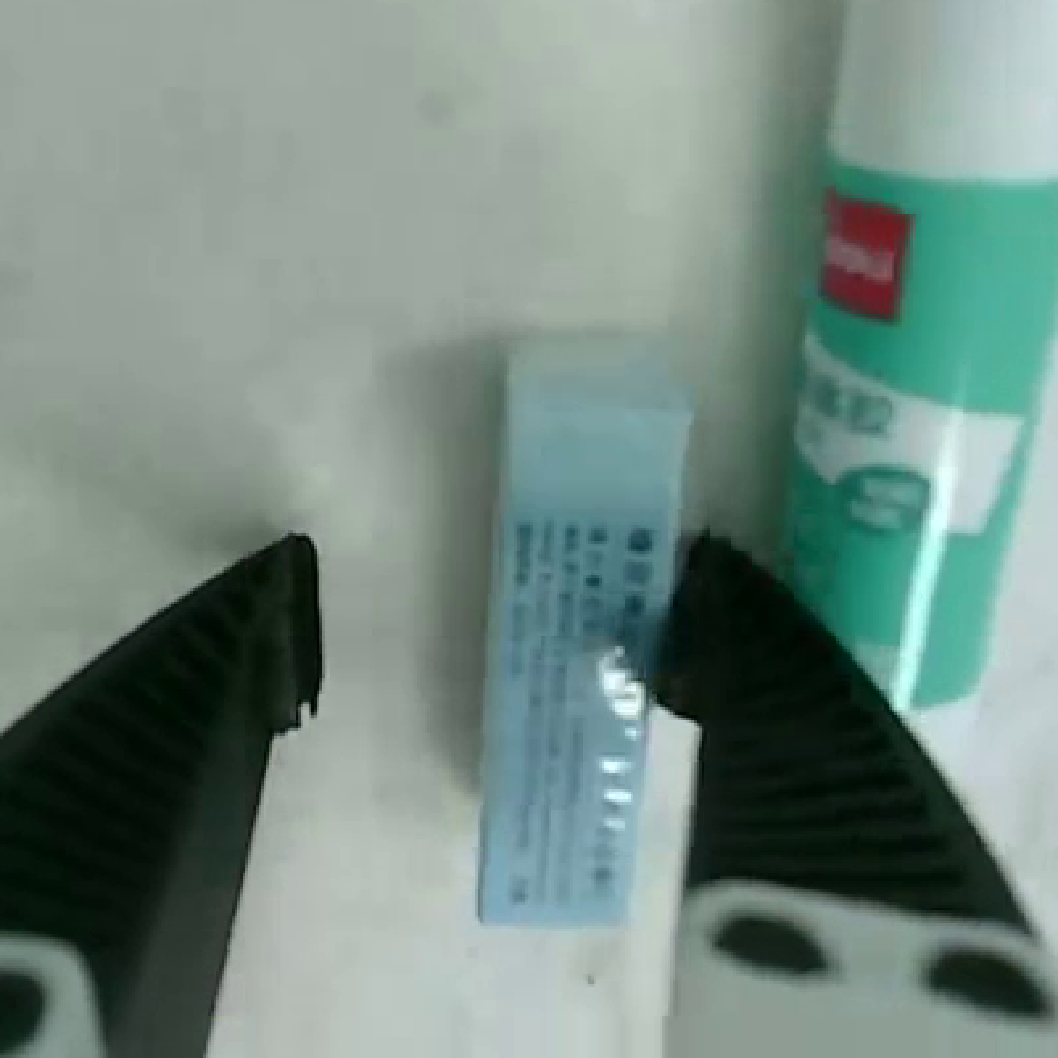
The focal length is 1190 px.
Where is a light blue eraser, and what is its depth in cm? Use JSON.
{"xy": [584, 637], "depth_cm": 14.0}
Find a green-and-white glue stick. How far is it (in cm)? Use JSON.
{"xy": [940, 320], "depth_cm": 12.1}
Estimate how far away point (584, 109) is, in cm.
13.9
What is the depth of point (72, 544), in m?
0.162
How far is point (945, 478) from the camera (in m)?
0.125
